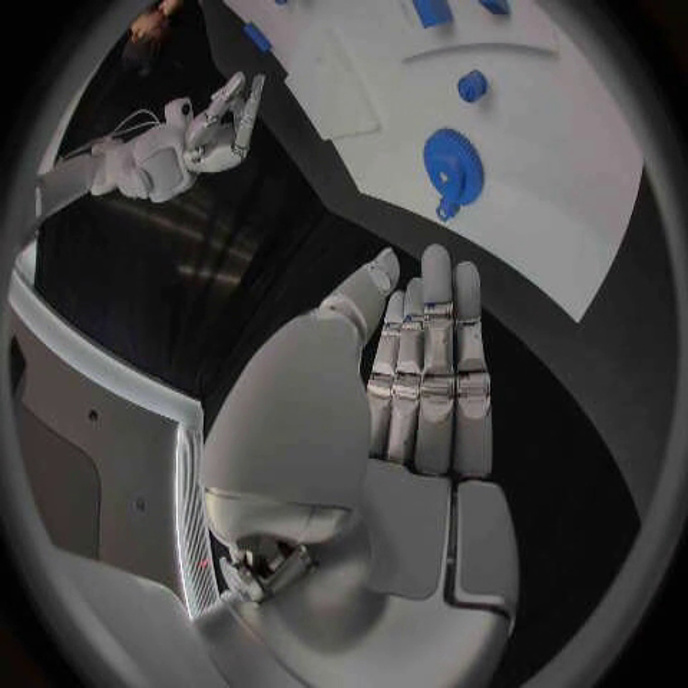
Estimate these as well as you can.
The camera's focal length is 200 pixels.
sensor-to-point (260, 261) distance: 102 centimeters
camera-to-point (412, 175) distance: 19 centimeters
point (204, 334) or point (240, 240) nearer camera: Point (240, 240)
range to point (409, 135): 15 centimeters
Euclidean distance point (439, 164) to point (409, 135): 5 centimeters
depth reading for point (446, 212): 16 centimeters
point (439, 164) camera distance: 12 centimeters
